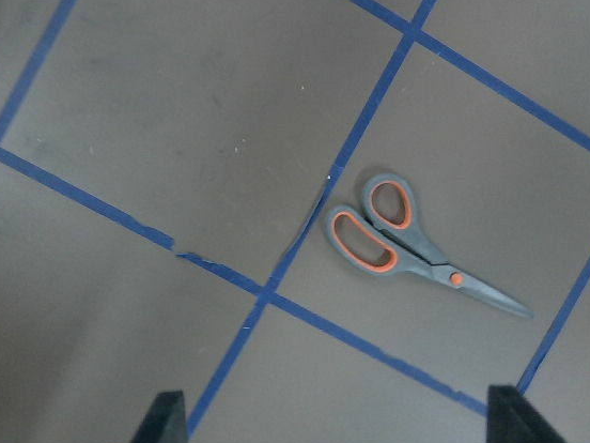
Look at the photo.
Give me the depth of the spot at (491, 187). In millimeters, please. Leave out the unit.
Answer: 413
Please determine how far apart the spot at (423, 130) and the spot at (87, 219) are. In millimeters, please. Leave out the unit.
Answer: 276
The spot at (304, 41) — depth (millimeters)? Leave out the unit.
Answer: 385
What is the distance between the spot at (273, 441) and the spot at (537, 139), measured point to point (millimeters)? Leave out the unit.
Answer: 335
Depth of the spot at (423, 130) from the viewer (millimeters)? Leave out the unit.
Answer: 402
